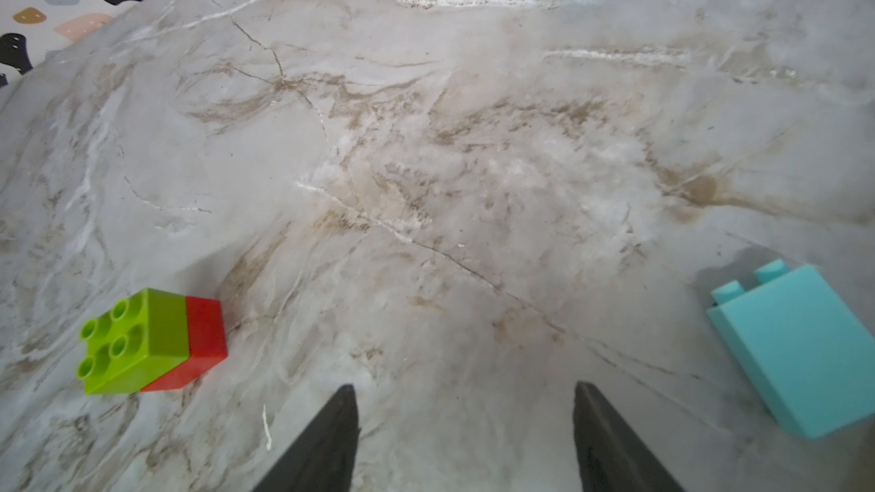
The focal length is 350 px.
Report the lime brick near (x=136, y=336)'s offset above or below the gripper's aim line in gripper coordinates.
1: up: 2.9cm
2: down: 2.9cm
2: down: 2.9cm
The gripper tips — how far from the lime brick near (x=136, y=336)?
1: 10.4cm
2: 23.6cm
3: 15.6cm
3: 15.6cm
